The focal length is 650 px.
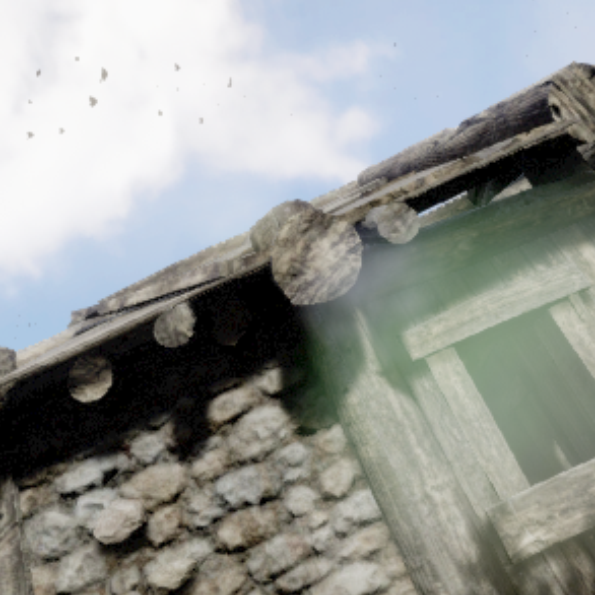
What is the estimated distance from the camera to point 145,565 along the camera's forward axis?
4.07m

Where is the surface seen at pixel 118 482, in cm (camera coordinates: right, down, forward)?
(-114, 117, 428)

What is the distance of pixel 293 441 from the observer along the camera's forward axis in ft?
14.0

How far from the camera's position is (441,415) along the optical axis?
4.35 metres

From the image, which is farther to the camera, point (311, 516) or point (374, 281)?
point (374, 281)

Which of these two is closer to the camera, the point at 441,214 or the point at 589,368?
the point at 589,368

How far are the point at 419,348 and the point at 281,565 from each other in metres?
1.61

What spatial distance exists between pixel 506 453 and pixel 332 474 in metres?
1.11

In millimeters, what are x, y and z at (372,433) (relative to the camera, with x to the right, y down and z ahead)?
(466, 818, 4086)

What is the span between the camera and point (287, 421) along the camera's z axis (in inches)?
170

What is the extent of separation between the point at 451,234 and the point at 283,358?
59.9 inches

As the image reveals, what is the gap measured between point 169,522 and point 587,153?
6.26m

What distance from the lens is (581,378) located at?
14.7ft

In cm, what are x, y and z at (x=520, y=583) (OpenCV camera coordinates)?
(129, 163, 391)

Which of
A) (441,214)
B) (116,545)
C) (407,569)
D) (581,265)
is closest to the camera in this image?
(407,569)

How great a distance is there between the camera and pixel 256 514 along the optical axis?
13.5 ft

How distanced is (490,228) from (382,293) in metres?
0.92

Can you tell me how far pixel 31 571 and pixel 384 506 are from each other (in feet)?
7.18

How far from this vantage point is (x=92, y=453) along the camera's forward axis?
437cm

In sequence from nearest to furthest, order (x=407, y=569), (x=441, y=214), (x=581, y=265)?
(x=407, y=569), (x=581, y=265), (x=441, y=214)

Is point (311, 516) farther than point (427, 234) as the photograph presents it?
No

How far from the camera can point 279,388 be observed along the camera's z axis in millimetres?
4407

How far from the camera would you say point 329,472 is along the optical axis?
4.16 m
